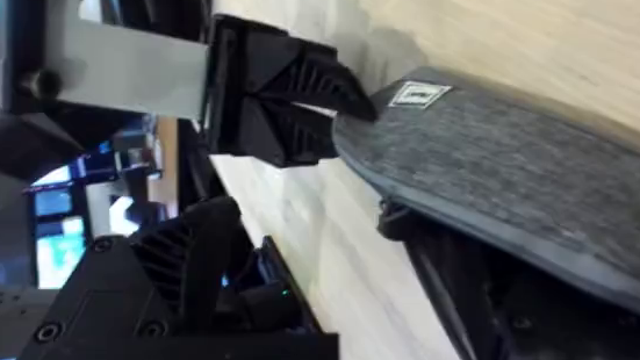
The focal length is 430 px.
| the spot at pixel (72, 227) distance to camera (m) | 2.842 |
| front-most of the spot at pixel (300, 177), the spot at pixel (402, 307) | spot at pixel (402, 307) |
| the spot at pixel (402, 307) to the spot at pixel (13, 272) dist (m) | 2.899 |
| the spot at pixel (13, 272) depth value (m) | 2.539 |
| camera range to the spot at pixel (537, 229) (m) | 0.135 |
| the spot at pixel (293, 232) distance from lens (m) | 0.548 |
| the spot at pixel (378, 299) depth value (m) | 0.395 |
